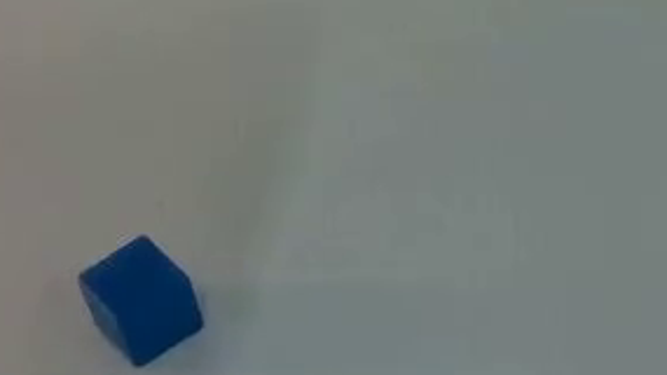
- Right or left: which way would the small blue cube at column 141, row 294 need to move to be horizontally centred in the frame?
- Right
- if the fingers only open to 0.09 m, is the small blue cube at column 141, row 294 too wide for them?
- No
